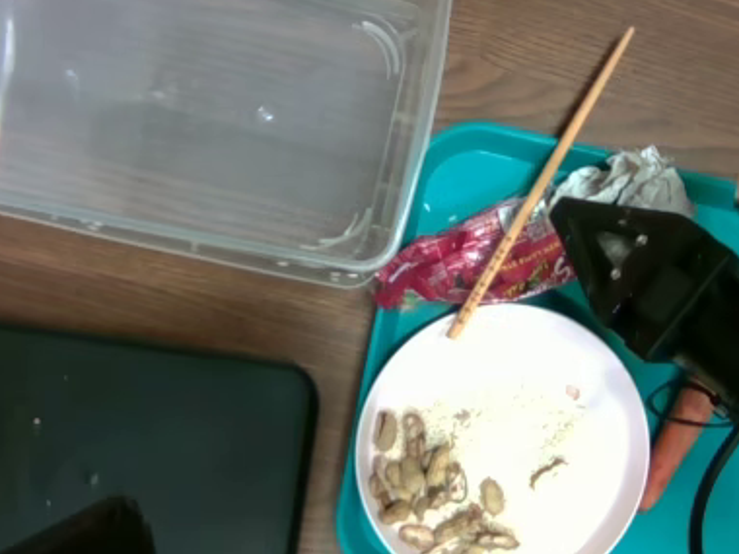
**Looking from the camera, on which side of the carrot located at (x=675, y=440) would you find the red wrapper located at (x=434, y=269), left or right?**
left

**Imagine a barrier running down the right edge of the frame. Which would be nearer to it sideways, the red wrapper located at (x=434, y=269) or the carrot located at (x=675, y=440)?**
the carrot

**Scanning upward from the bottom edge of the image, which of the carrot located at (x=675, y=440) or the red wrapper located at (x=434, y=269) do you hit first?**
the carrot

